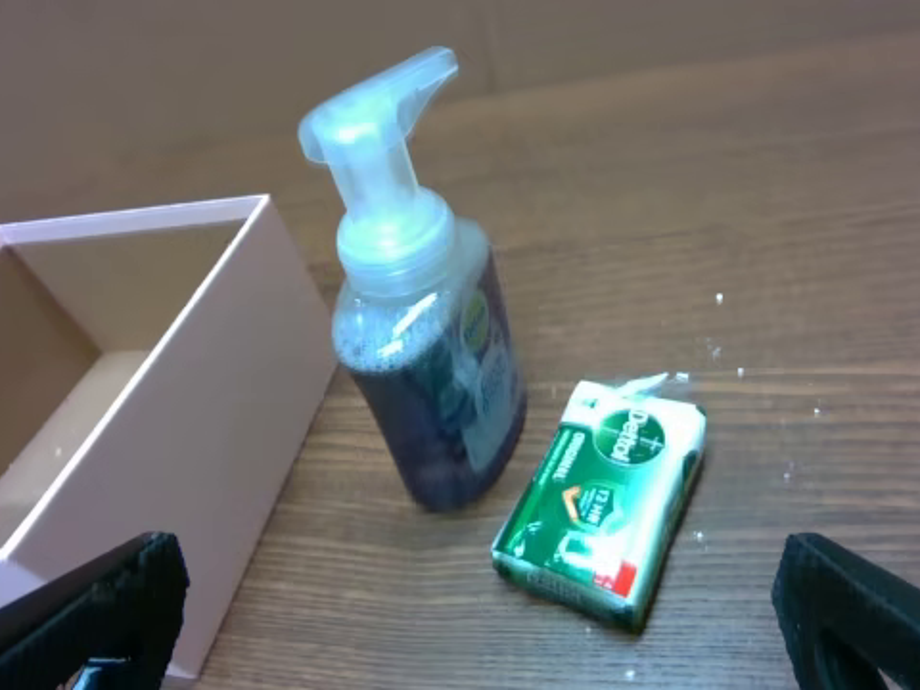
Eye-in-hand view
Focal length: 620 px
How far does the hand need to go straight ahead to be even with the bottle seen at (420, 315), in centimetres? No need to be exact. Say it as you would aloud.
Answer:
Thirteen centimetres.
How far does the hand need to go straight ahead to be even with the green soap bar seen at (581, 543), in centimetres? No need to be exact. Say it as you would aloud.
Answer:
Ten centimetres.
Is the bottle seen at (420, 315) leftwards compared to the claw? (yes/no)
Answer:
Yes.
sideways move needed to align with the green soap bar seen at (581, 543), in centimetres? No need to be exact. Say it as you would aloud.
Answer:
Right by four centimetres.
